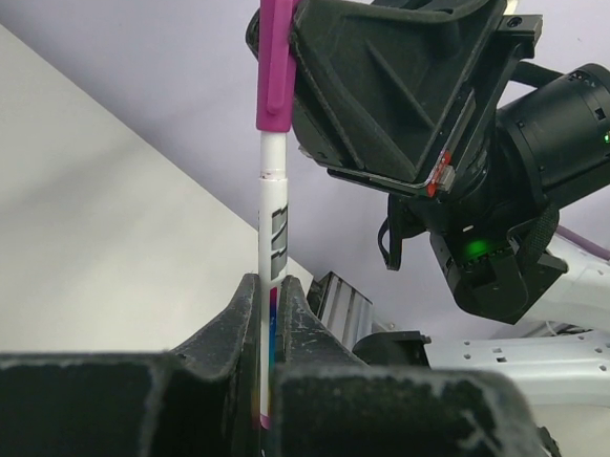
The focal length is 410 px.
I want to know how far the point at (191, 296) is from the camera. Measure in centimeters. ~46.5cm
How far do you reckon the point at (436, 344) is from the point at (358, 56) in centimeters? ~32.0cm
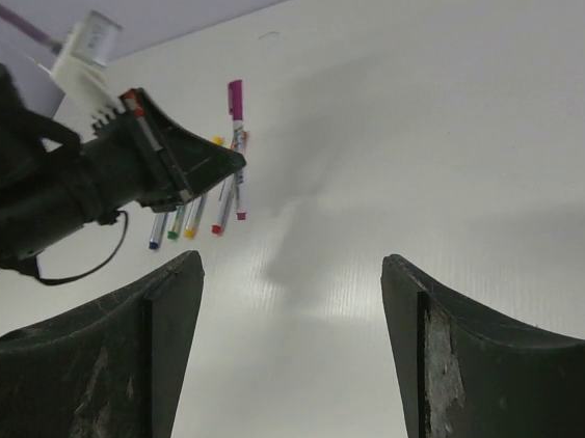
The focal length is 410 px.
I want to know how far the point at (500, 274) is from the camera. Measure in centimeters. ~31.9cm
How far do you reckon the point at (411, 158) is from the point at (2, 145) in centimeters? ~33.0cm
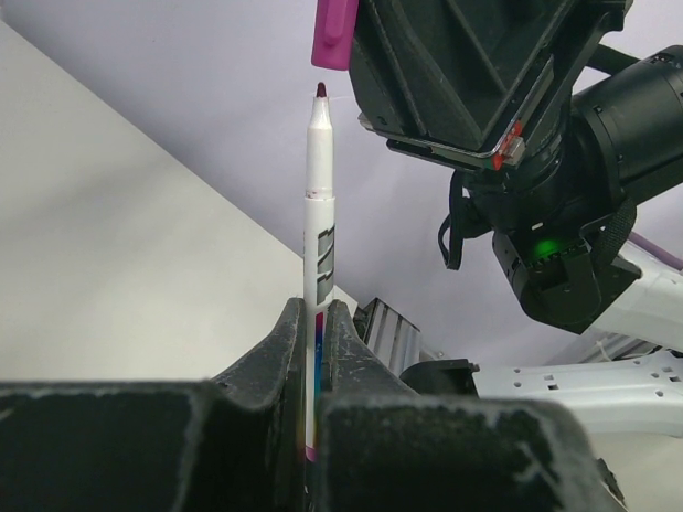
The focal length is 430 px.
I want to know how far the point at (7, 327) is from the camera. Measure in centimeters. ~32.5cm
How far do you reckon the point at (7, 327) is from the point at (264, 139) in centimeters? ~39.9cm
